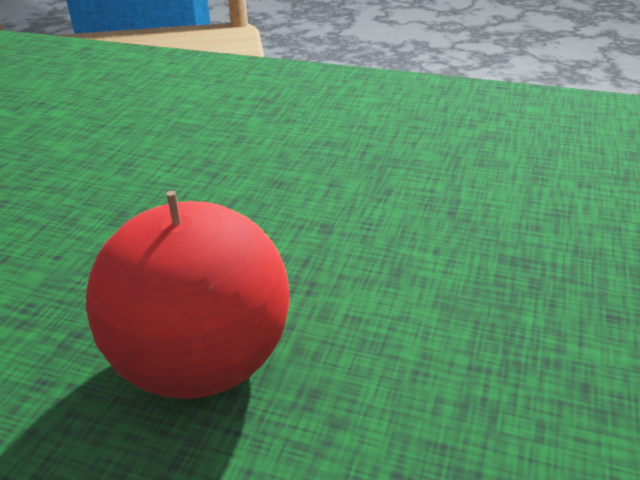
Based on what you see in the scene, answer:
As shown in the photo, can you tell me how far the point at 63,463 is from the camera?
18.9 cm

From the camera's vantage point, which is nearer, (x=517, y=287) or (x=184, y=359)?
(x=184, y=359)

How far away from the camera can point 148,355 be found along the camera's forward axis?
176mm

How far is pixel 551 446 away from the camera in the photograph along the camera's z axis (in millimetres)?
190

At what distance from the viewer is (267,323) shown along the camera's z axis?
0.187 metres

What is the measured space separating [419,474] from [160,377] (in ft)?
0.255

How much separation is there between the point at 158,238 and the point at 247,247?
0.025m

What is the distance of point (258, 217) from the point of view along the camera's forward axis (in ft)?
0.951

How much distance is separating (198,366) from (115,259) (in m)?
0.038

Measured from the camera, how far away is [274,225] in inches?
11.20

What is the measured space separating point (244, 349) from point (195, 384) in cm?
1.7

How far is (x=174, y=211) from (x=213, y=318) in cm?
3.3

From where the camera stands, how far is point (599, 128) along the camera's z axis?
0.351 m

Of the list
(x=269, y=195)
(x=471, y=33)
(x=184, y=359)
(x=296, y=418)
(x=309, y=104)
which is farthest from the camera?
(x=471, y=33)

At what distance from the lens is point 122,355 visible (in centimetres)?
18.0

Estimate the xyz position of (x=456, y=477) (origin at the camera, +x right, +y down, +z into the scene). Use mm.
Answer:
(38, 67, 182)

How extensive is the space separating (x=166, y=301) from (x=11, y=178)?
0.194 metres

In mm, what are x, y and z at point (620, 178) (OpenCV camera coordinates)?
(143, -29, 309)

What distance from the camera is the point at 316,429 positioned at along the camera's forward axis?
19.7 cm

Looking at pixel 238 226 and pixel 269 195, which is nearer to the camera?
pixel 238 226

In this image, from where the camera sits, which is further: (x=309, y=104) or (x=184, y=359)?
(x=309, y=104)

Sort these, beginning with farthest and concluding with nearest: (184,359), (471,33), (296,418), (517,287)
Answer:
(471,33)
(517,287)
(296,418)
(184,359)

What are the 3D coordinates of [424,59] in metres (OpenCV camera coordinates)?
(0.348, -0.601, 2.162)
